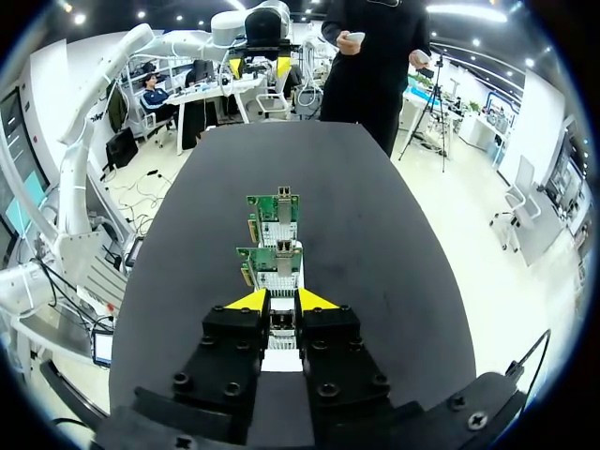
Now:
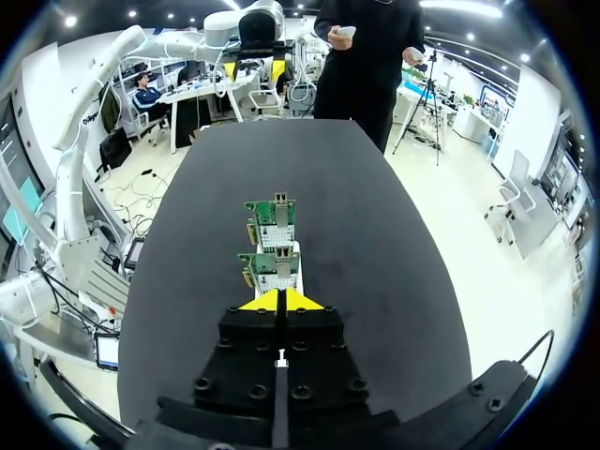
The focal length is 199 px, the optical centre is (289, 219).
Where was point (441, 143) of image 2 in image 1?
[447, 150]
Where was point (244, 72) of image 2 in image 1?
[251, 76]
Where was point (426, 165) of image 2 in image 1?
[431, 171]
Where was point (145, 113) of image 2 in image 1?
[152, 114]
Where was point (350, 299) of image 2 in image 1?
[353, 303]
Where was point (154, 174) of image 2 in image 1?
[159, 175]
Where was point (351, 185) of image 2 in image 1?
[356, 186]
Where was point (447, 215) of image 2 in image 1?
[452, 222]
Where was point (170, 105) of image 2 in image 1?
[177, 106]
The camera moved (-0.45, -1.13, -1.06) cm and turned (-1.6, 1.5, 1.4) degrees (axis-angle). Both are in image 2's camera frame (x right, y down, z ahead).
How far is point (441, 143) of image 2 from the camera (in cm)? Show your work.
Same point in image 1: (447, 150)
Lens distortion: too large to triangulate
Estimated depth ≈ 225.1 cm
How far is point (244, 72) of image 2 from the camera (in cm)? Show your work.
Same point in image 1: (251, 76)
Lens distortion: too large to triangulate
Estimated depth ≈ 187.7 cm
